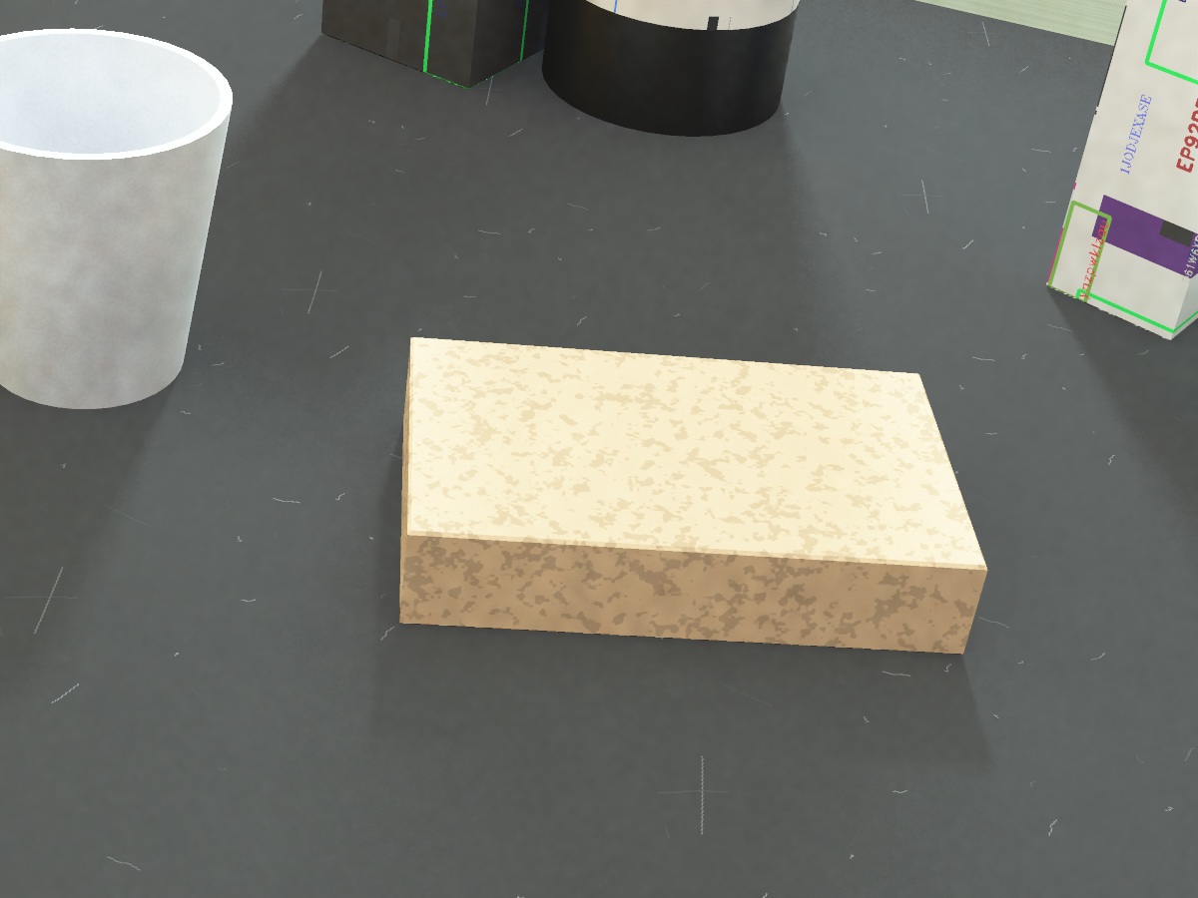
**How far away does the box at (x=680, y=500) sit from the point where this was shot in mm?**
502 millimetres

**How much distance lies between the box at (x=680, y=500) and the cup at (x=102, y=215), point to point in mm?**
157 millimetres

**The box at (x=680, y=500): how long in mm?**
138 millimetres

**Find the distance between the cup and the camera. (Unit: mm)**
509 millimetres

